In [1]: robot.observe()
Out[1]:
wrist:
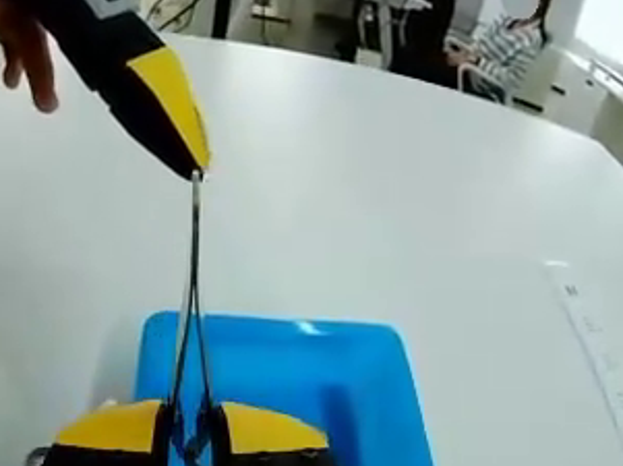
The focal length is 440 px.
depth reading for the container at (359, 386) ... 224mm
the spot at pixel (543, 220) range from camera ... 479mm
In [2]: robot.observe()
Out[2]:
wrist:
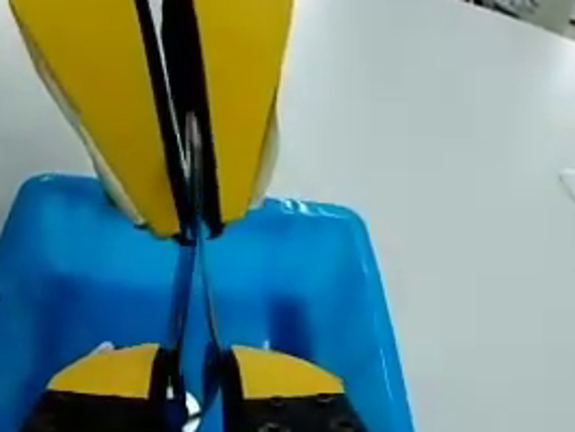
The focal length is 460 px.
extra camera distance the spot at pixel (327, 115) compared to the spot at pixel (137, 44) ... 246mm
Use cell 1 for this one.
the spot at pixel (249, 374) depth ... 212mm
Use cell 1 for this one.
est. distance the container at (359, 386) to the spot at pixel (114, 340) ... 134mm
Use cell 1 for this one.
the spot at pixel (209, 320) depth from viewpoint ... 184mm
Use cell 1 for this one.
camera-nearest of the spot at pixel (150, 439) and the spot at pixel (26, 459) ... the spot at pixel (150, 439)
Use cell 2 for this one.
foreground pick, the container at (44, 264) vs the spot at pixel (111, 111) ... the spot at pixel (111, 111)
